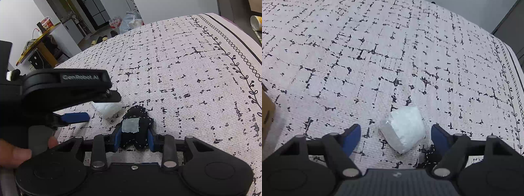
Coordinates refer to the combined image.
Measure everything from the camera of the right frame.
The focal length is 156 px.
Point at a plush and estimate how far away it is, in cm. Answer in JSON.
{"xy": [430, 155], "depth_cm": 16.3}
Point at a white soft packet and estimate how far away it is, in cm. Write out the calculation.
Location: (403, 130)
Edge pixels: (393, 110), (416, 145)
Apparent size = sqrt((416 - 393)^2 + (145 - 110)^2) = 42 px
Real size: about 4.3 cm
Depth = focal length * real size / apparent size = 156 * 4.3 / 42 = 16.0 cm
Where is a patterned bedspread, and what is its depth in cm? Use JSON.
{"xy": [377, 44], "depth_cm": 22.8}
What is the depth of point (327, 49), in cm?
19.8
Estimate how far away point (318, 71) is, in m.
0.177
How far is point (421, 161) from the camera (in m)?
0.158
